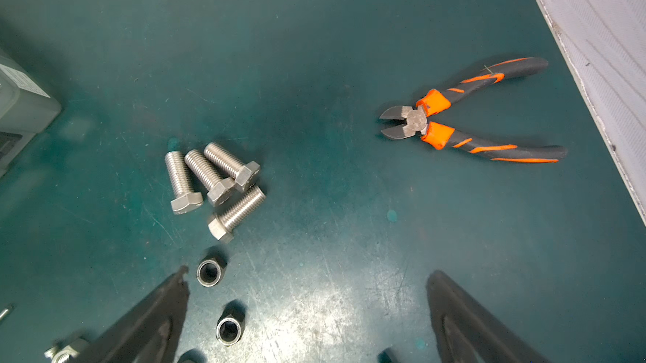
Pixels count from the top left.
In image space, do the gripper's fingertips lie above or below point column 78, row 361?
The gripper's fingertips appear above point column 78, row 361 in the 2D image.
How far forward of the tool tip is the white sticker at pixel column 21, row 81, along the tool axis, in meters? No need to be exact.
0.15 m along the approach axis.
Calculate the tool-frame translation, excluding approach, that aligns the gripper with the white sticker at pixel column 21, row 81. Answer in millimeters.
You'd move 240 mm to the left and 40 mm up.
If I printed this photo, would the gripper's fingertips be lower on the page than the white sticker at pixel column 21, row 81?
Yes.
